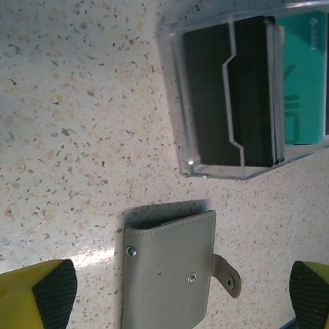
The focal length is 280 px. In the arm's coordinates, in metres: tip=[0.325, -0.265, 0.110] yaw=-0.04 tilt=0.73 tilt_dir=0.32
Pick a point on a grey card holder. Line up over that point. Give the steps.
Grey card holder: pixel (165, 281)
Where the gripper would land: (78, 199)
Offset right in the image ≈ 0.052 m
Offset up in the image ≈ -0.071 m
Image right, in the arm's axes = (cos(yaw), sin(yaw)) = (cos(-0.04), sin(-0.04)) = (0.999, -0.040)
Image up, in the arm's axes = (-sin(yaw), cos(yaw)) = (0.040, 0.999)
Move = offset right × image right + offset up × image up = 0.052 × (0.999, -0.040) + (-0.071) × (0.040, 0.999) = (0.049, -0.073) m
Target = tip + move = (0.325, -0.265) + (0.049, -0.073) = (0.374, -0.338) m
Length of the move = √(0.049² + (-0.073)²) = 0.088 m
Lined up already (within 0.02 m)? 0.088 ≥ 0.02, so no
